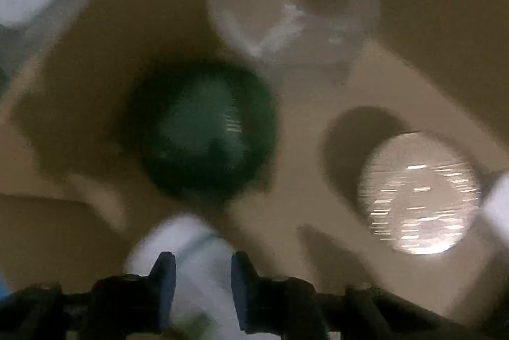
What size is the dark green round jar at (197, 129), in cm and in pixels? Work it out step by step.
True size ≈ 7.5 cm
Endpoints: (192, 199), (204, 59)
Size in the image = √((204 − 192)² + (199 − 59)²) = 141 px
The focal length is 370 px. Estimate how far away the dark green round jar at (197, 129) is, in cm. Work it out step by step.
Distance = focal length × true size / size in the image = 370 × 7.5 / 141 = 19.7 cm
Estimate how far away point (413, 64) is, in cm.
19.7
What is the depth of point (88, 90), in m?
0.183
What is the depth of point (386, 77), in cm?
21.0
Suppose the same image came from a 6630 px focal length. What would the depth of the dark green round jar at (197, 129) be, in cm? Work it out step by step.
Distance = focal length × true size / size in the image = 6630 × 7.5 / 141 = 352.7 cm
